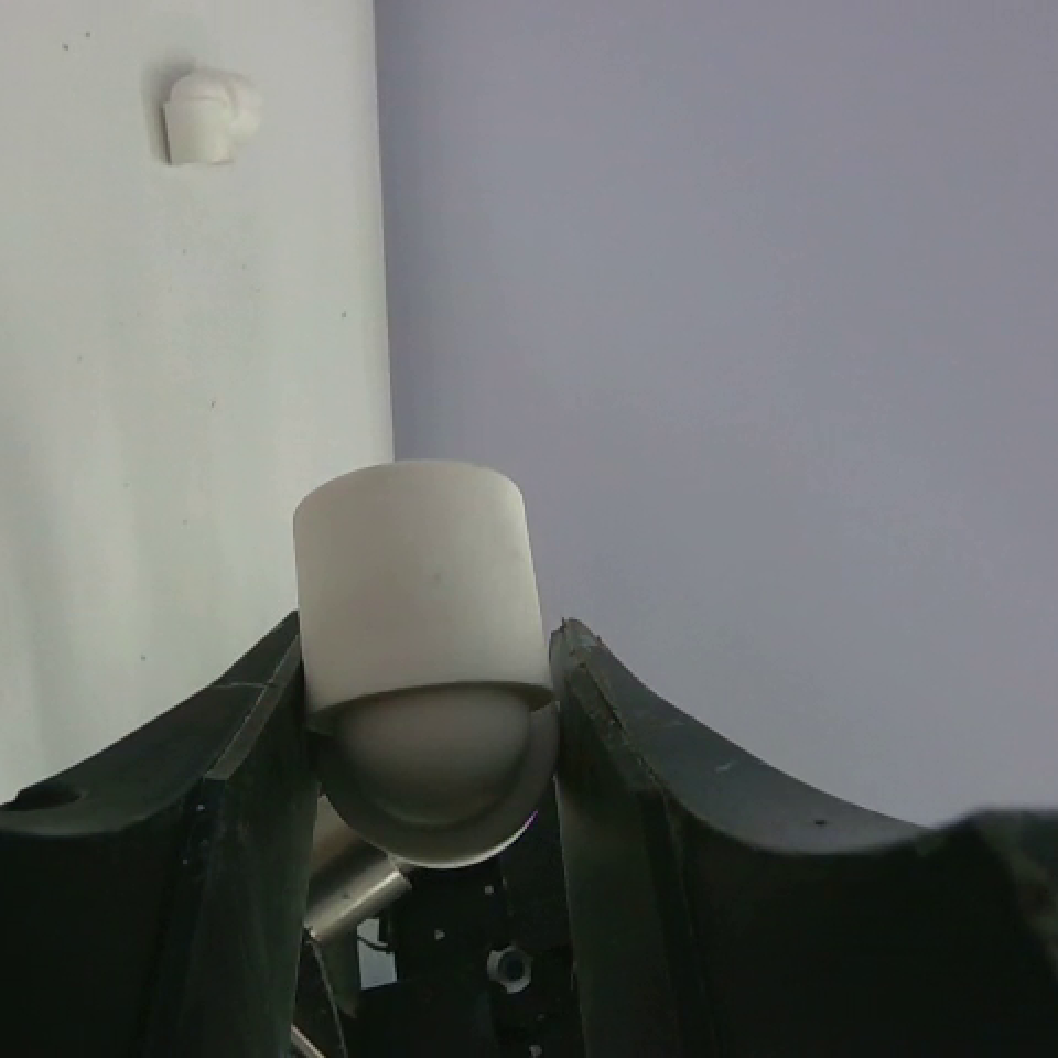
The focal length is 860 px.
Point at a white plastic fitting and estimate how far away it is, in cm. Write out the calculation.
Position in the image: (430, 706)
Edge pixels: (396, 463), (453, 865)
Span in pixels = √((453 − 396)² + (865 − 463)²) = 406 px
Real span ≈ 6.0 cm
Distance from the camera = focal length × real span / span in pixels = 860 × 6.0 / 406 = 12.7 cm
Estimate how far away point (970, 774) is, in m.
0.742
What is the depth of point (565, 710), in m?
0.127
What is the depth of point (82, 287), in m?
0.398
